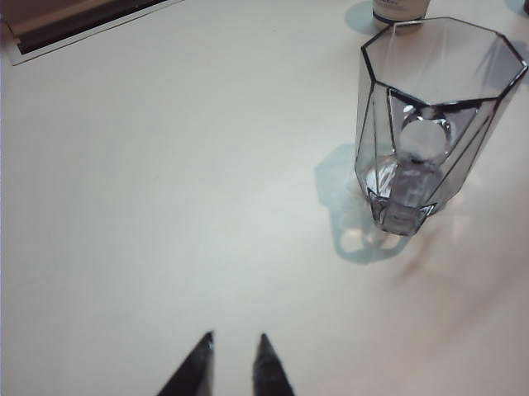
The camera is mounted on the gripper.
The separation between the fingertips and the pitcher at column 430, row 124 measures 13 cm.
